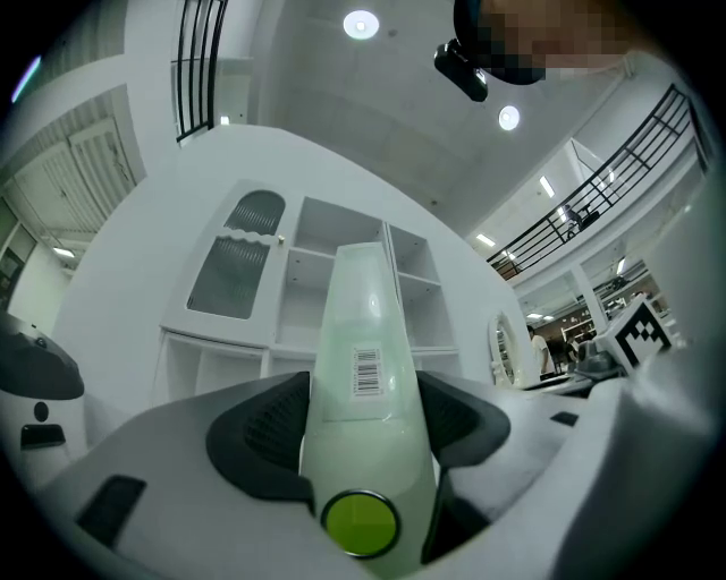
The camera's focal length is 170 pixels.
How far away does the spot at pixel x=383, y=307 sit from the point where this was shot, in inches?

4.4in from the camera.

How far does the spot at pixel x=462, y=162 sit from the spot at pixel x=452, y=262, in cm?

Estimated: 451.0cm.

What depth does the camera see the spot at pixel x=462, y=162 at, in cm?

That's 376.2cm.

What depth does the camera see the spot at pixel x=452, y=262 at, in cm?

The camera is 143.5cm from the spot at pixel x=452, y=262.

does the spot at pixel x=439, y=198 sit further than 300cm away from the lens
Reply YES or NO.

YES

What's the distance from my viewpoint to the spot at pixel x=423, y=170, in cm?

Roughly 412.8cm from the viewpoint.

